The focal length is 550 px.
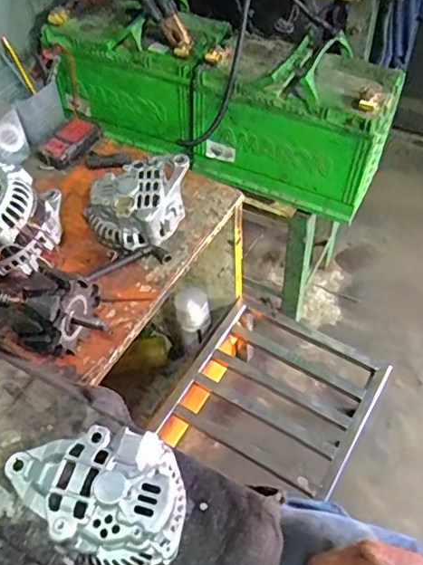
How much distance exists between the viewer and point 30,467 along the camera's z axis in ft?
1.652

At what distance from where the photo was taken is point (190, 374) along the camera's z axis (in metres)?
1.013

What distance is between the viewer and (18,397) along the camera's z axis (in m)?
0.595

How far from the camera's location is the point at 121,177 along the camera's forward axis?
2.650 ft

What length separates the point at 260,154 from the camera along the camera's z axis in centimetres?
90.5

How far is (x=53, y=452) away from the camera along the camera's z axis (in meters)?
0.507

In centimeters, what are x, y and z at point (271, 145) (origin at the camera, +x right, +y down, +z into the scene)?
(9.7, -22.3, 88.1)

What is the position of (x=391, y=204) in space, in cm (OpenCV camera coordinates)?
(48.8, -21.2, 147.5)

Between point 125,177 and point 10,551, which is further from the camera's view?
point 125,177

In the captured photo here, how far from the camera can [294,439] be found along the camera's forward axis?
2.978 ft

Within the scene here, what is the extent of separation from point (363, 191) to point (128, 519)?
0.631m

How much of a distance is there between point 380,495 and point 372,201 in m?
0.747

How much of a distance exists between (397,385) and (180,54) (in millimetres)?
787

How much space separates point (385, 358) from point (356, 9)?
72.3 centimetres

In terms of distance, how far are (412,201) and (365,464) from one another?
73.4 cm

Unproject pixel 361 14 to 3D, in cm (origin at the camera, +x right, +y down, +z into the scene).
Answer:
(23.1, -41.1, 82.4)

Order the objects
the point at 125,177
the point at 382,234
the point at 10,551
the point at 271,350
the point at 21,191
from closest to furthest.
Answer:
the point at 10,551 → the point at 21,191 → the point at 125,177 → the point at 271,350 → the point at 382,234

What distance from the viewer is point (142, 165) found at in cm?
82.1

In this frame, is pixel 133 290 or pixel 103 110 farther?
pixel 103 110

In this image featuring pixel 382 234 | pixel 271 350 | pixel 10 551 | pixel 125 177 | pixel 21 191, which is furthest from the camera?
pixel 382 234

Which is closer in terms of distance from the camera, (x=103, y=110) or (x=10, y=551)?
(x=10, y=551)

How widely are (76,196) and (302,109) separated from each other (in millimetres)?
376

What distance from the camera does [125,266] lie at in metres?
0.782
